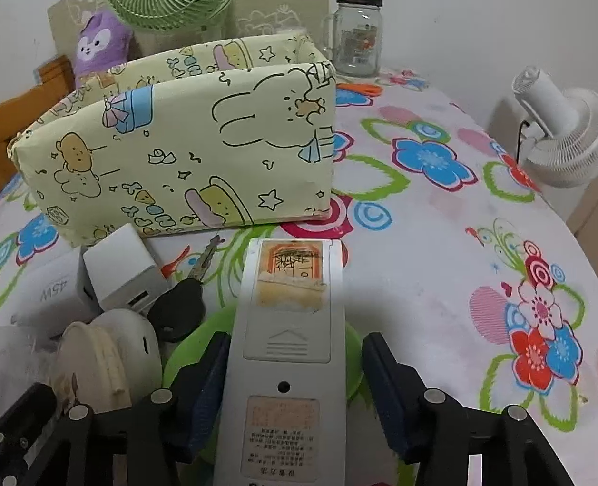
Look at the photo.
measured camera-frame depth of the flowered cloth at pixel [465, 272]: 16 centimeters
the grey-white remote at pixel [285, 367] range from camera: 10 centimeters
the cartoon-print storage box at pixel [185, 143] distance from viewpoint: 13 centimeters
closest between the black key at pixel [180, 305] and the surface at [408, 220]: The black key at pixel [180, 305]
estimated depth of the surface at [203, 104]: 12 centimeters
